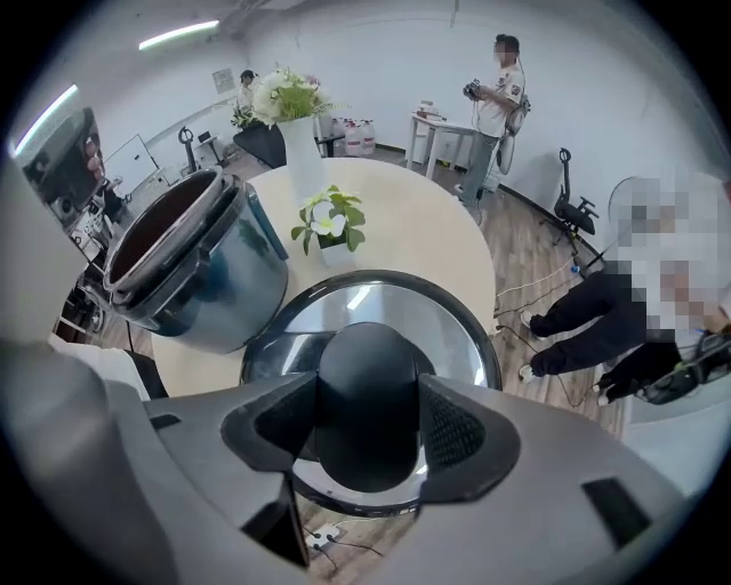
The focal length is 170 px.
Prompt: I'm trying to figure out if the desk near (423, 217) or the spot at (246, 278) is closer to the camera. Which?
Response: the spot at (246, 278)

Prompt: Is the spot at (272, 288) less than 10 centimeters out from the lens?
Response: no

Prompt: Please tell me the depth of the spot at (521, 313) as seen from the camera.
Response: approximately 108.9 centimeters

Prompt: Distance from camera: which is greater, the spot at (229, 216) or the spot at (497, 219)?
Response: the spot at (497, 219)

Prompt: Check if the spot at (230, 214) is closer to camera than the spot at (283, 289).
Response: yes

